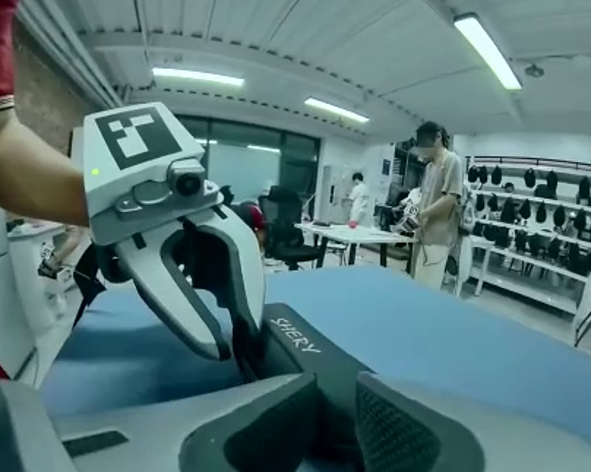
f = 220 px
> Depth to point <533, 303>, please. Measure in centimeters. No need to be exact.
189 cm.
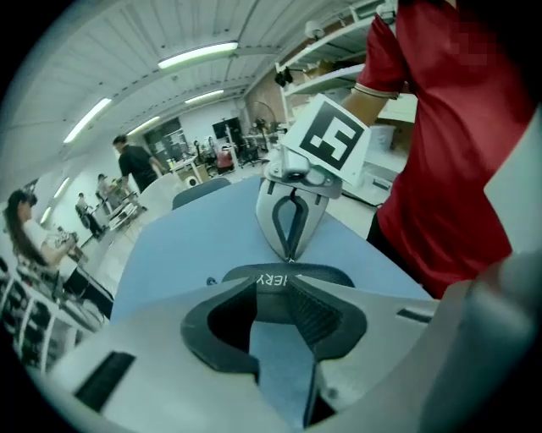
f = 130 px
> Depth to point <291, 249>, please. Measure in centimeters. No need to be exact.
18 cm.
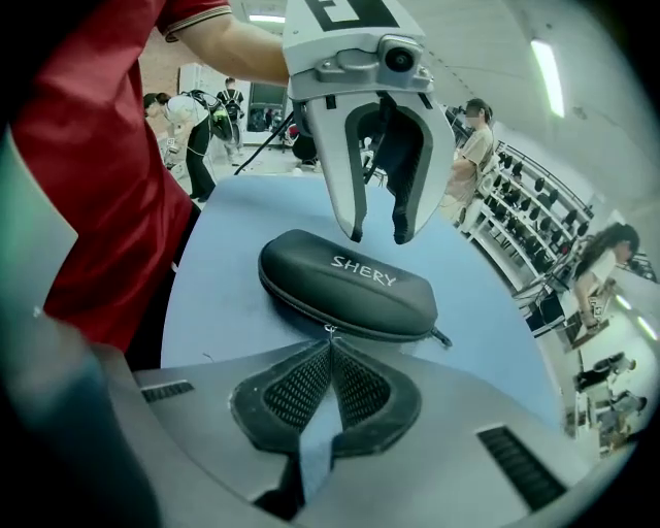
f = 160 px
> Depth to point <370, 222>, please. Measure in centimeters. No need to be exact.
31 cm.
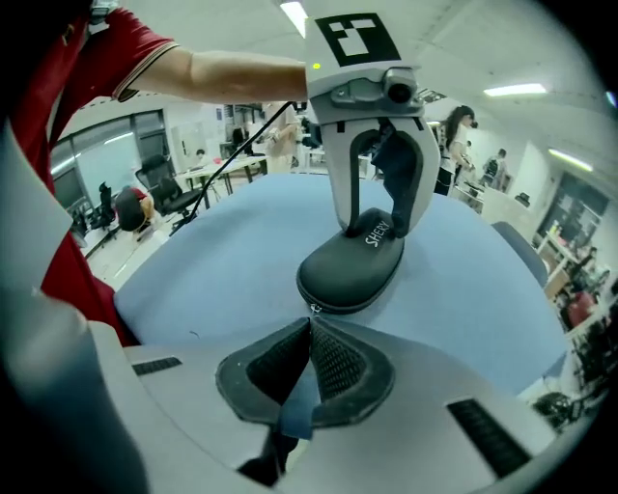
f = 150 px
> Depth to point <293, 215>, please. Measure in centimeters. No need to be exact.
29 cm.
